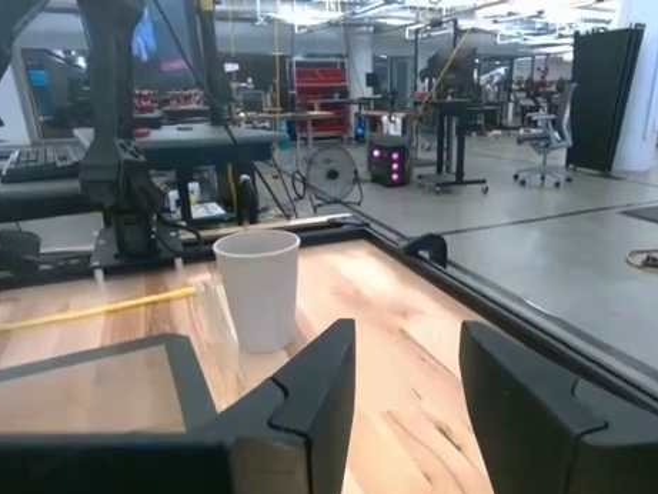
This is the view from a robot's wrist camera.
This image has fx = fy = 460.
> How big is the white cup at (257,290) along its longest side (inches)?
4.9 inches
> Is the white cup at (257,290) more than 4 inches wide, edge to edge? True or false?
false
